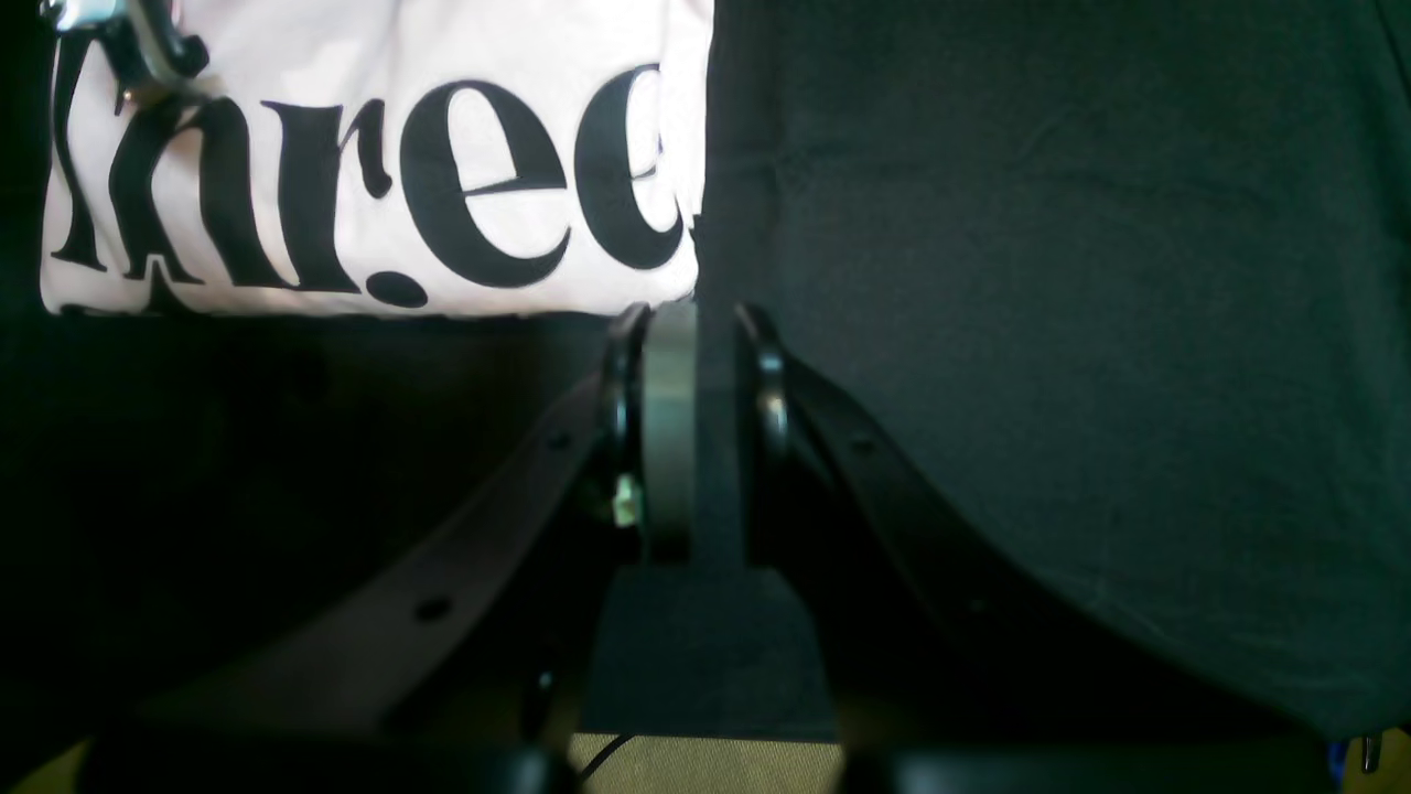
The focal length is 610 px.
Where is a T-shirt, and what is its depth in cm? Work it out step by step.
Pixel: (364, 65)
Endpoints: (49, 158), (703, 158)
Size in pixels = 703 − 49 = 654 px
Actual size ≈ 20.6 cm
Depth = focal length × actual size ÷ size in pixels = 610 × 20.6 ÷ 654 = 19.2 cm
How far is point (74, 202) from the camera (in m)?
0.186
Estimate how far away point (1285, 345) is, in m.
0.229
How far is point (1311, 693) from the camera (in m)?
0.253
